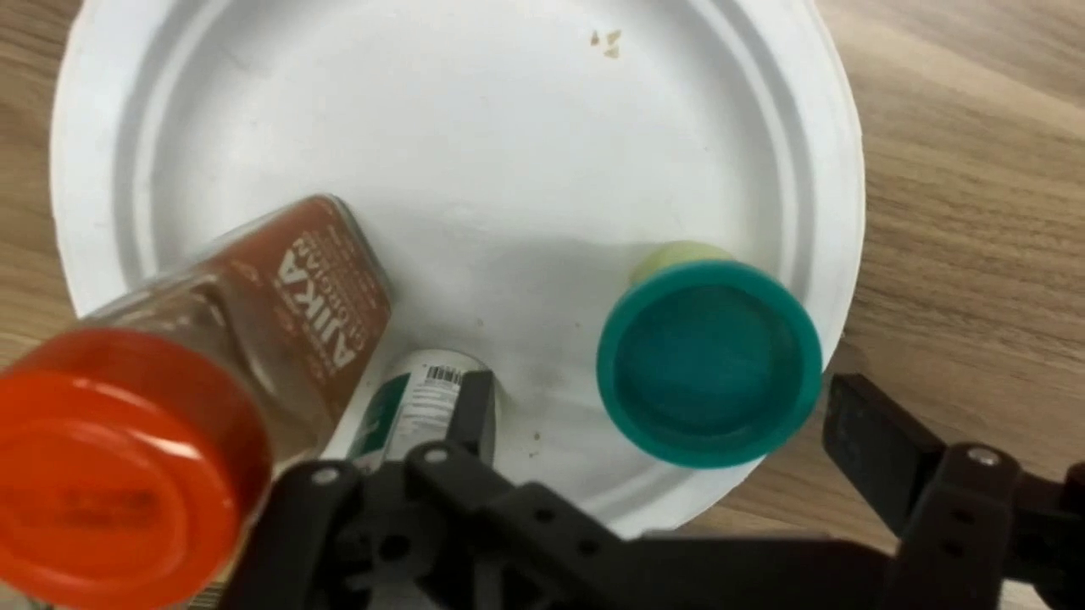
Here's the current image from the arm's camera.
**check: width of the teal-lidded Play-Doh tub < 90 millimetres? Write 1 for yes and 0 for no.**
1

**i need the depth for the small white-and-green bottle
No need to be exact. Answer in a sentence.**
Measured from the camera, the small white-and-green bottle is 160 millimetres away.

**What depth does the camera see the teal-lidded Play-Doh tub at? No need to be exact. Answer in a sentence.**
From where the picture was taken, the teal-lidded Play-Doh tub is about 150 millimetres away.

